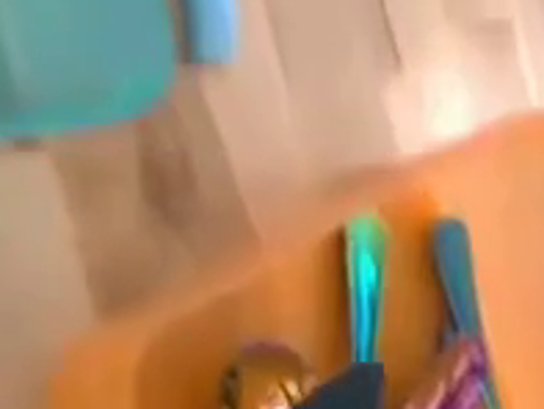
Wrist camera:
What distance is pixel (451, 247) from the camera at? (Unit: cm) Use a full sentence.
Along the camera's viewing axis, pixel (451, 247) is 34.8 centimeters out.
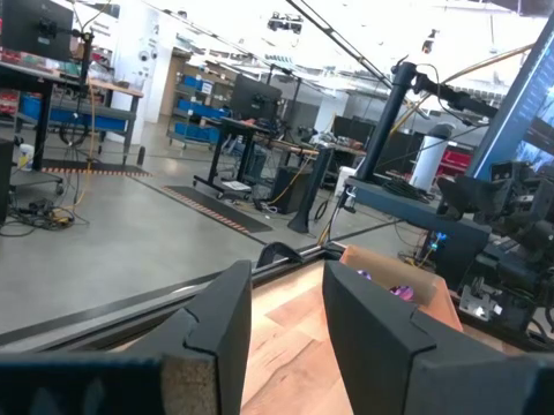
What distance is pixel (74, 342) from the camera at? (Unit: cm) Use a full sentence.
Along the camera's viewing axis, pixel (74, 342) is 34.2 centimeters out.
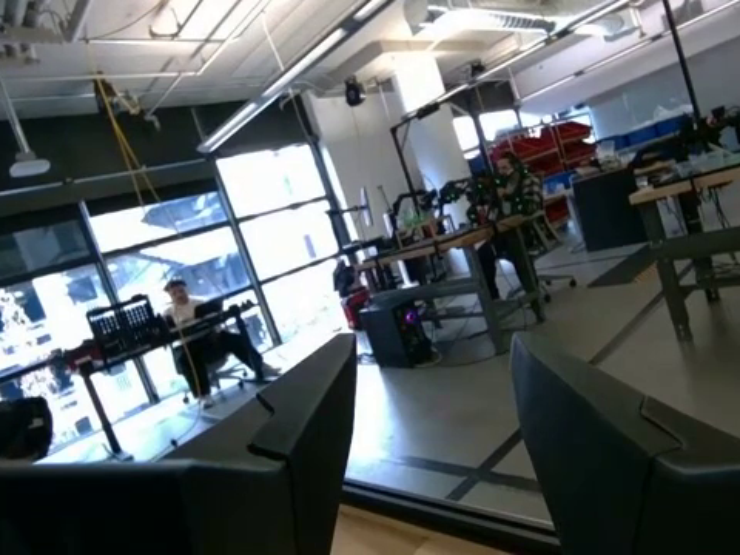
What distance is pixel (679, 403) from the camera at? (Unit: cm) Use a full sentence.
Along the camera's viewing axis, pixel (679, 403) is 208.8 centimeters out.
